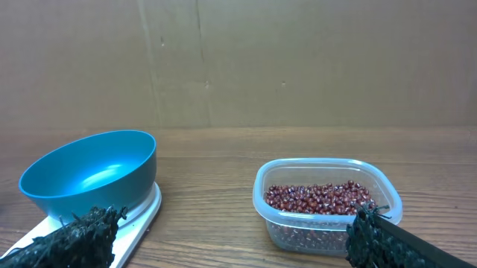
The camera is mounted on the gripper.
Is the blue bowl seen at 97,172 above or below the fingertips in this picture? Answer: The blue bowl seen at 97,172 appears above the fingertips in the picture.
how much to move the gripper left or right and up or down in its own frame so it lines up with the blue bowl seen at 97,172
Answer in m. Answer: It's 0.232 m left and 0.154 m down in the gripper's frame.
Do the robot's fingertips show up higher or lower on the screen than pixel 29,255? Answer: The robot's fingertips are higher in the photo.
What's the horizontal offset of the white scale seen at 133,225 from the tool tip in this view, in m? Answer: From here, 0.139 m left.
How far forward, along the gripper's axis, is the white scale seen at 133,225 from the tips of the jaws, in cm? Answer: I'd say 16.7 cm.
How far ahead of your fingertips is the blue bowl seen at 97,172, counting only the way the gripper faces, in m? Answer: About 0.261 m, forward only.
